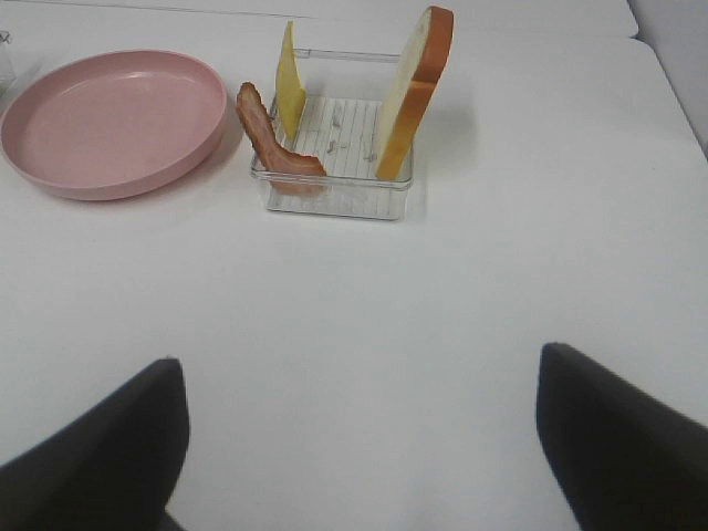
For the bacon strip seen at (273, 155), the stationary target, which direction must the bread seen at (424, 58) be moved horizontally in the image?
Left
On screen, is the bacon strip seen at (273, 155) positioned down or up compared with the bread seen at (424, 58)?
Down
Determine whether a 0.8 meters forward translation of the gripper leaves the fingertips short of the point level with the bacon strip seen at (273, 155). (Y/N)
N
If the gripper were moved 0.2 meters forward, would its fingertips pass beyond the bread seen at (424, 58)? (Y/N)
N
